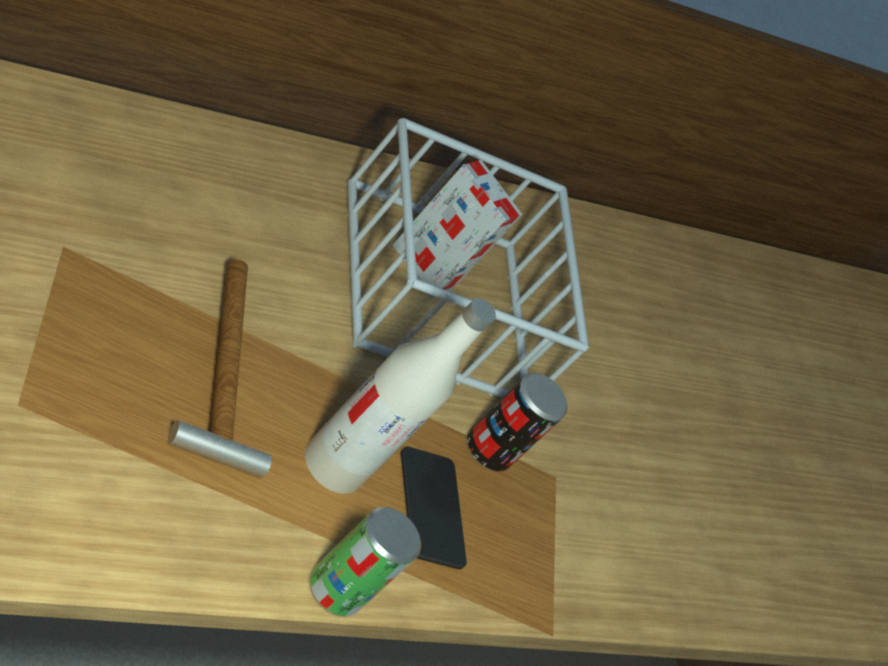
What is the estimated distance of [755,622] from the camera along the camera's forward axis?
7.715 ft

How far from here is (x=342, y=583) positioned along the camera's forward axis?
1.940m

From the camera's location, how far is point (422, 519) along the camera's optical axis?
2118 millimetres

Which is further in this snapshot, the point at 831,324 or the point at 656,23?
the point at 831,324

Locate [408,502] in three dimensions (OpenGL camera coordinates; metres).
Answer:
(-0.040, -0.190, -2.124)

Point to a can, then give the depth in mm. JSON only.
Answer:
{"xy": [365, 562], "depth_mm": 1912}

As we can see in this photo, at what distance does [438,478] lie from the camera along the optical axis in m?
2.172

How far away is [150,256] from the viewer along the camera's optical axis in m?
2.133

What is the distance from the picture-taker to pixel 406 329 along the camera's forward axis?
7.567ft

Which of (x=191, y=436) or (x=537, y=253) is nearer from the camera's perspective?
(x=191, y=436)

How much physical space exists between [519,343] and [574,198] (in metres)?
0.459

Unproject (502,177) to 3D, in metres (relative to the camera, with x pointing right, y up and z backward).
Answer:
(0.084, 0.223, -2.709)

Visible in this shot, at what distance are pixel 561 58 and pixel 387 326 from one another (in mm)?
483

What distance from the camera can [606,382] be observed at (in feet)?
8.094

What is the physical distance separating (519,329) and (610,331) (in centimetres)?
18.1

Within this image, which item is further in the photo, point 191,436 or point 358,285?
point 358,285

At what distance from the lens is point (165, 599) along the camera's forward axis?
186.6 cm

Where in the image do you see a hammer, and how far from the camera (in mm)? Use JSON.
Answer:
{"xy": [225, 389], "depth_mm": 2043}

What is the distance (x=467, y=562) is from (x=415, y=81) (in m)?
0.695
